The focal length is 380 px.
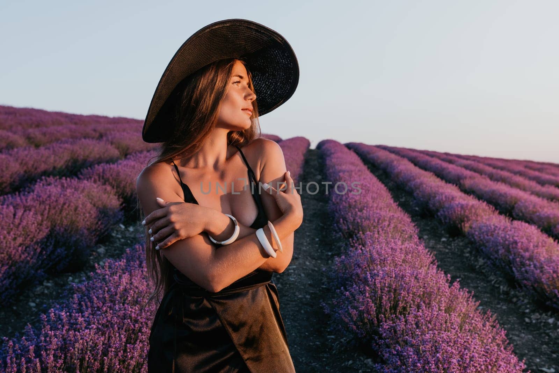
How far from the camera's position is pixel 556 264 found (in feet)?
12.3

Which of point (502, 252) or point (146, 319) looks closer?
point (146, 319)

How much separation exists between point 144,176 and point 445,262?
5090mm

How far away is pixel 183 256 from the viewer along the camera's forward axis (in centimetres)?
108

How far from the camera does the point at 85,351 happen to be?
210 centimetres

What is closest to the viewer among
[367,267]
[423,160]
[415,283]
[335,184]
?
[415,283]

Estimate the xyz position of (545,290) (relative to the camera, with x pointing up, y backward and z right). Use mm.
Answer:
(-1039, -3760, 2656)

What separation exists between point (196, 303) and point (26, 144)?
10190 mm

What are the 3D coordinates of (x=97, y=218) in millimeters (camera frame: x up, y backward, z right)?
(-412, -4879, -2356)

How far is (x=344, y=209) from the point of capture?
18.7 ft

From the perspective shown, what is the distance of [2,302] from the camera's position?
3406 millimetres

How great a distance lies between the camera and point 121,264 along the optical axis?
319 centimetres

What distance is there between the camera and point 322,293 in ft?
13.1

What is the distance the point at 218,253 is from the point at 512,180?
37.5ft

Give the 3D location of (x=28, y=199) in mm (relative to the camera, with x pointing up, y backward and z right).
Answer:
(-159, -4508, -3005)

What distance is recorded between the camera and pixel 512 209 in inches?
290

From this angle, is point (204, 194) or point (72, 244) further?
point (72, 244)

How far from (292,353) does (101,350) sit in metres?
1.47

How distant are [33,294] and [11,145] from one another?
6.67 metres

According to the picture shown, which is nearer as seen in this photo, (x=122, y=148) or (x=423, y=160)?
(x=122, y=148)

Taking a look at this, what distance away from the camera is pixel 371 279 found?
307 centimetres

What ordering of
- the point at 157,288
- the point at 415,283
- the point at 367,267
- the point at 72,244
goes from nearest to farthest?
the point at 157,288, the point at 415,283, the point at 367,267, the point at 72,244

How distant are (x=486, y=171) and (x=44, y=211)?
484 inches
